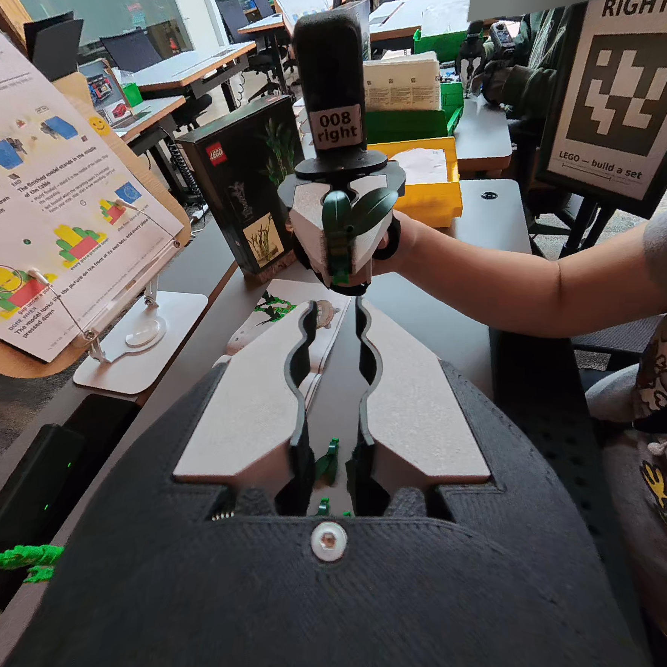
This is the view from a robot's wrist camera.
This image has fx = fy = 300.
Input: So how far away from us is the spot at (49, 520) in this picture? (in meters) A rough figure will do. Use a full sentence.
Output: The depth of the spot at (49, 520) is 0.39 meters.
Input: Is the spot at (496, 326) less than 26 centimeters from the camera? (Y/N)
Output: N
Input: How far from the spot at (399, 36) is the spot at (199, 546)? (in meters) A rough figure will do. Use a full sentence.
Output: A string stretched from the spot at (199, 546) to the spot at (399, 36) would measure 2.14 meters.
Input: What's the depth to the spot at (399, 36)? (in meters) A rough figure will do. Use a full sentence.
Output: From where the picture was taken, the spot at (399, 36) is about 1.50 meters away.
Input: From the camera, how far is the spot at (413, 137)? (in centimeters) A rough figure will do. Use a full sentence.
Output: The distance from the camera to the spot at (413, 137) is 81 centimeters.
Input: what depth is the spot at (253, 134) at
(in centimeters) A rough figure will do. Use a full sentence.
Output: In this image, the depth of the spot at (253, 134) is roughly 47 centimeters.
